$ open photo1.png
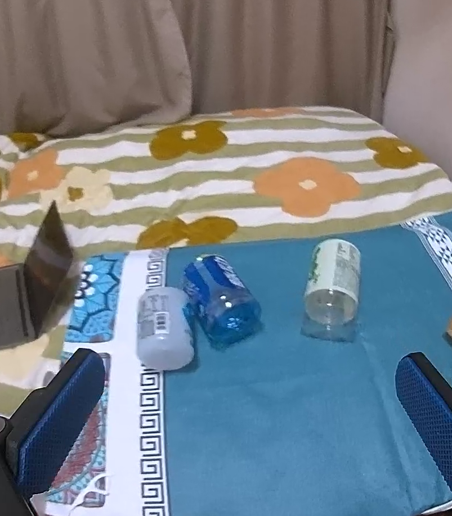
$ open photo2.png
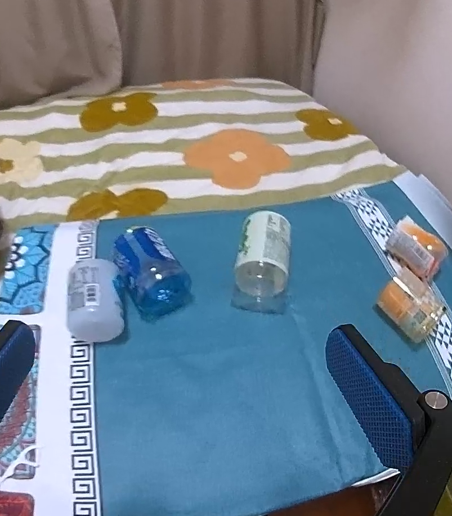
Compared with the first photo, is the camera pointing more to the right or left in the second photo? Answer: right
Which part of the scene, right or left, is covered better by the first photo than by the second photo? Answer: left
